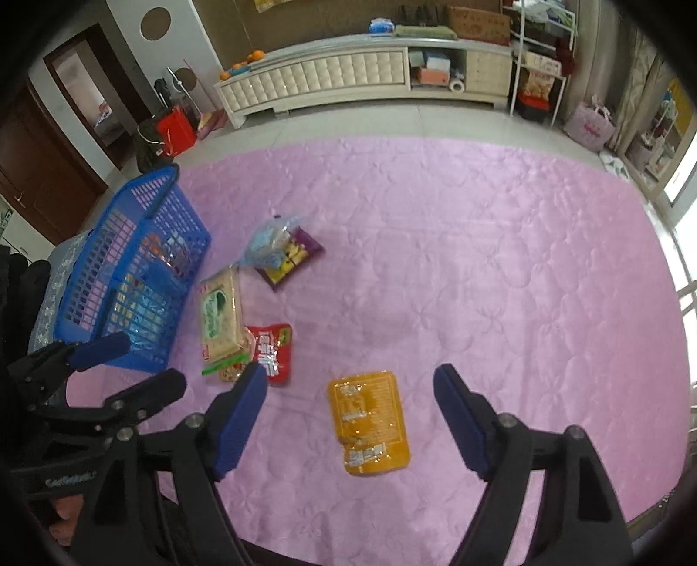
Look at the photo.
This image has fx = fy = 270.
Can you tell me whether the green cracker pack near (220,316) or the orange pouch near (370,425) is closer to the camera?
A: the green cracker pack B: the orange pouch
B

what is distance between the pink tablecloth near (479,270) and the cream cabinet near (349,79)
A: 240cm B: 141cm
B

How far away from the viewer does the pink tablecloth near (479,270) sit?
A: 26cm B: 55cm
A

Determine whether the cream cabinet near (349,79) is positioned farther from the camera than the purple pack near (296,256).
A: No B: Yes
B

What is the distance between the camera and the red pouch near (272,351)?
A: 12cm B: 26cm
B

